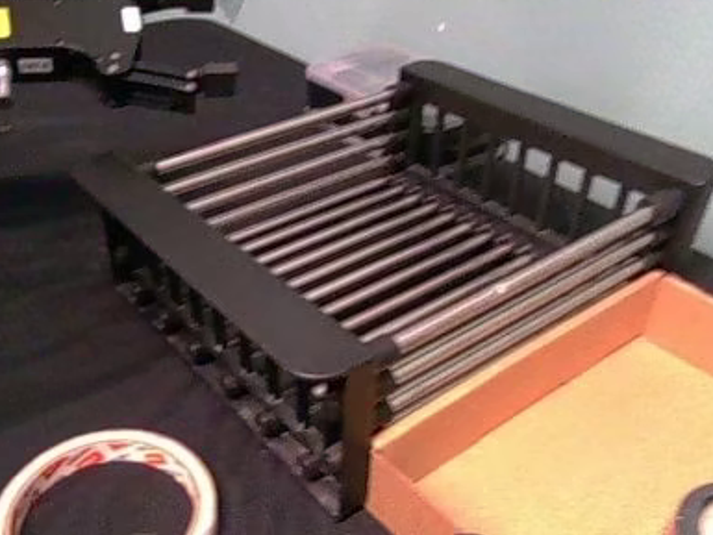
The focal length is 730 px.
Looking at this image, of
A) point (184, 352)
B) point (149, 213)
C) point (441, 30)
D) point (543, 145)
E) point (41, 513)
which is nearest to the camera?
point (41, 513)

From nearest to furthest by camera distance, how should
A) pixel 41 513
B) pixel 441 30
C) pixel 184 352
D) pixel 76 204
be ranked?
pixel 41 513 < pixel 184 352 < pixel 76 204 < pixel 441 30

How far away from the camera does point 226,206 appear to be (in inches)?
17.84

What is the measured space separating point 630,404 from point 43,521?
27.7cm

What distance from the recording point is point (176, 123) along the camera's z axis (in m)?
0.647

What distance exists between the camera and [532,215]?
480mm

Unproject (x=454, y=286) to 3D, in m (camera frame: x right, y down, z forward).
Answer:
(0.056, 0.012, 0.433)

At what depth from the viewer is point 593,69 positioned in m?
0.526

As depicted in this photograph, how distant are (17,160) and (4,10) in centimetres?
19.8

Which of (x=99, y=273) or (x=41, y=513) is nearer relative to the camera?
(x=41, y=513)

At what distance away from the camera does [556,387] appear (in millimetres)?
369

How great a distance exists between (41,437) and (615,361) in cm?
29.0

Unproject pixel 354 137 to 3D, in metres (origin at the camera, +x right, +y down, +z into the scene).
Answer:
(-0.003, -0.085, 0.495)

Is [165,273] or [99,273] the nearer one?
[165,273]

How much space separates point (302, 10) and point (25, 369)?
53.6 centimetres

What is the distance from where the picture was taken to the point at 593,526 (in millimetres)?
301

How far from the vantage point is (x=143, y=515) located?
290 millimetres

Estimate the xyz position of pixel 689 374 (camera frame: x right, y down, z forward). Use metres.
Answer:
(0.167, 0.055, 0.382)

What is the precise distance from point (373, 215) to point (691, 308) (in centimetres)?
19.6

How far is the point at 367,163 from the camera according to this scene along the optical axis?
51.0 centimetres

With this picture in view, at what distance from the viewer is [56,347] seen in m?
0.381

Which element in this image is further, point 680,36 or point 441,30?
point 441,30

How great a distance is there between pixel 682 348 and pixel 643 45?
0.205 meters
